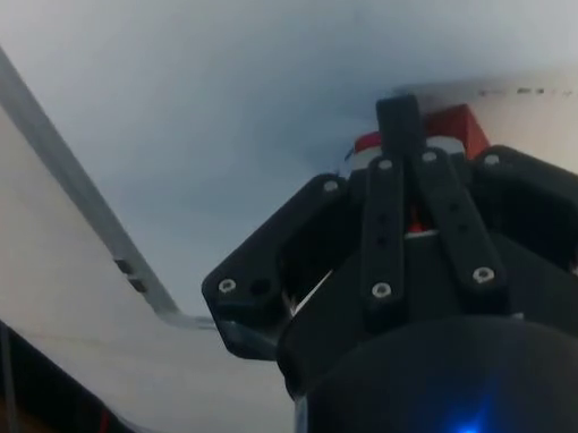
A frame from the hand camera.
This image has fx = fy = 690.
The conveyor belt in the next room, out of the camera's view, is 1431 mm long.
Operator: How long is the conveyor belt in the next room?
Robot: The conveyor belt in the next room is 1431 mm long.
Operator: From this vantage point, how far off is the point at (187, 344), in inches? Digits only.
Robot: 21.1
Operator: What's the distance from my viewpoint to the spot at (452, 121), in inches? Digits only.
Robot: 10.2
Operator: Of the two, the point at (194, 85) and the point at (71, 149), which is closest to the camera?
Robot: point at (194, 85)
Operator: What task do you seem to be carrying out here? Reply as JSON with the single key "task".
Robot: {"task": "grasping or handling an object with the gripper"}
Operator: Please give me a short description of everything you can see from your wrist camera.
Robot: A black gripper with jointed, screwed-together fingers fills the lower right, with a blue glow at the bottom edge. Something red and white is partly hidden behind its fingers. Beyond that are pale, whitish surfaces, with a grey strip running diagonally on the left and a dark area in the bottom left corner.
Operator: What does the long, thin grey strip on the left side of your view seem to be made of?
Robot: It looks like it's made of metal.
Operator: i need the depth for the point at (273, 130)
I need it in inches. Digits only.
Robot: 11.5
